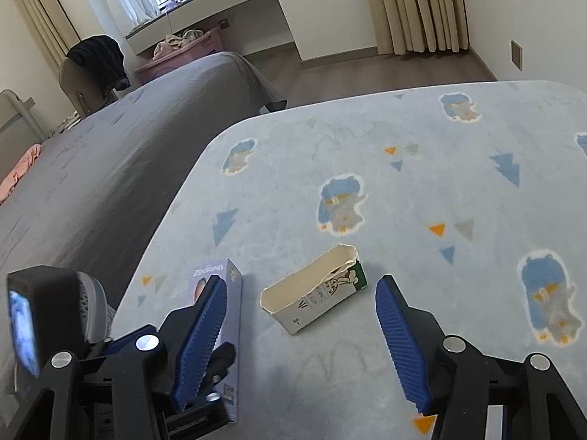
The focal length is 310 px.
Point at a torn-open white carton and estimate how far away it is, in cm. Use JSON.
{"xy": [334, 276], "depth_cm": 23.4}
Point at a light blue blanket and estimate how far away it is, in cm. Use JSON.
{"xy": [512, 211], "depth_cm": 25.1}
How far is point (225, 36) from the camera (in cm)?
229.3
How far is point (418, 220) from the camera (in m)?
0.286
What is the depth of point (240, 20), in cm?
217.8
